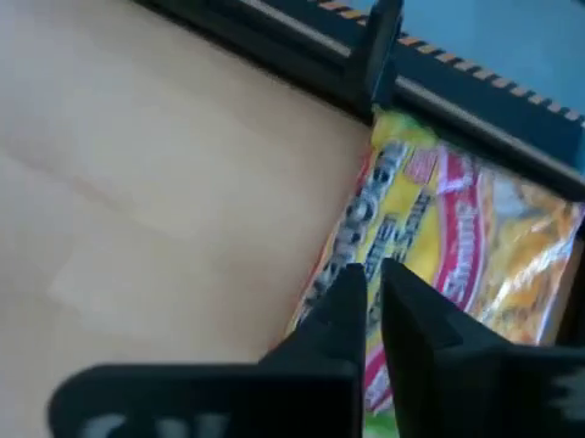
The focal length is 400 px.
<question>Taking 20 inches as the threshold, is the point at (150, 269) beyond it from the camera? (yes/no)</question>
<answer>No.</answer>
<question>Quick one: depth of the point at (395, 326)?</question>
<answer>3.1 inches.</answer>
<question>Distance of the point at (579, 219) from the lens?</question>
<answer>6.5 inches.</answer>
<question>Work out which of the point at (354, 205) and the point at (182, 130) is closer to the camera.</question>
<answer>The point at (354, 205).</answer>
<question>Is the separation between the point at (42, 365) and the camera under 4 inches? (yes/no)</question>
<answer>No.</answer>
<question>If I'm looking through this camera, how far away is the point at (89, 231)?</question>
<answer>7.3 inches.</answer>
